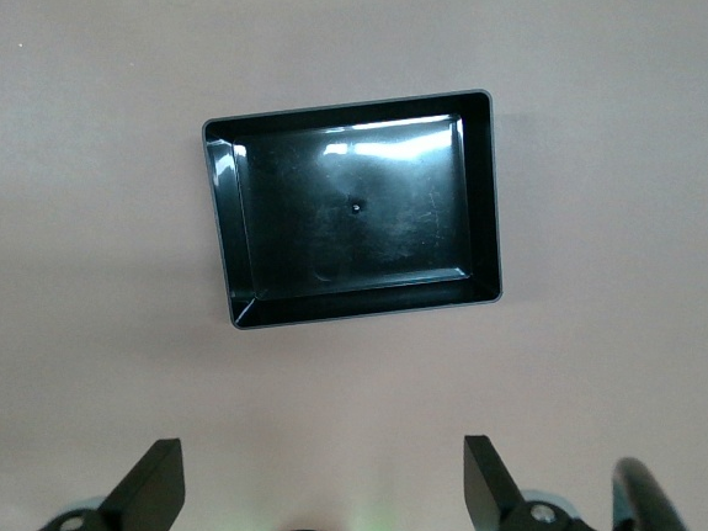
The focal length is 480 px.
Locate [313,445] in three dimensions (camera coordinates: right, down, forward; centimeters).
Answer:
(-5.9, 26.4, 69.5)

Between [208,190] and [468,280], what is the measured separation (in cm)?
37.0

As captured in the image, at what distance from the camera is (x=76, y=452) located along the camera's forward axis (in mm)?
695

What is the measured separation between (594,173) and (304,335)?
17.68 inches

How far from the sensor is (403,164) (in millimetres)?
631

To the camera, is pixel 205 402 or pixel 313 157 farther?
pixel 205 402

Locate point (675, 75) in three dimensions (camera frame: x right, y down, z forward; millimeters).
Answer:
(415, -245, 610)

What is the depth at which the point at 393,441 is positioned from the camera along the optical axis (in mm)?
694

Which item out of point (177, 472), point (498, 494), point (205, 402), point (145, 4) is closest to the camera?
point (498, 494)

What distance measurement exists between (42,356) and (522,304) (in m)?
0.681

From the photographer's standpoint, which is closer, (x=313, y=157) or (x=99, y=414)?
(x=313, y=157)

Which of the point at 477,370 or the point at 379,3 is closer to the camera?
the point at 379,3

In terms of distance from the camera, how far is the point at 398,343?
2.200 ft

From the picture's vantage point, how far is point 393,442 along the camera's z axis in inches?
27.32

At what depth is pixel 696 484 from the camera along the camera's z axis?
2.314 feet

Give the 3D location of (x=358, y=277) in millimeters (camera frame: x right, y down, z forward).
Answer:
(7, 17, 656)

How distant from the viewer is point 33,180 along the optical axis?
631mm

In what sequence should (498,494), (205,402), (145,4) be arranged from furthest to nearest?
(205,402)
(145,4)
(498,494)

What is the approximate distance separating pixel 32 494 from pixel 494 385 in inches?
27.77

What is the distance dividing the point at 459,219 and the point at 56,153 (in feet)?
1.781

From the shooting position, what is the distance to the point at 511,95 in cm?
61.6

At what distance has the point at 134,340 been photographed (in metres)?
0.668

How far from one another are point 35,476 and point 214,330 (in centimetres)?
35.9
